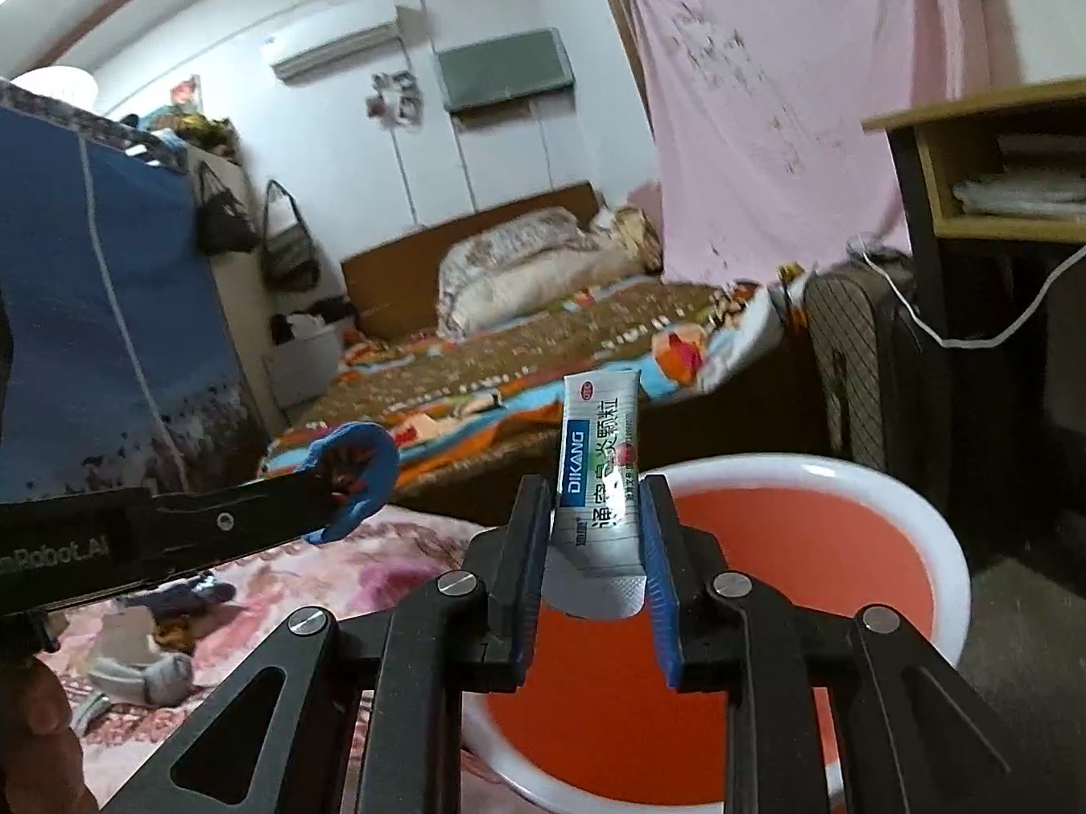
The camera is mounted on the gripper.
### Not the length, the width: how wide is the white sachet @ (600, 462)? Report lengths in m.
0.020

### how far away is the white sachet @ (600, 462) from the camera in this shot
Report lengths in m.
0.124

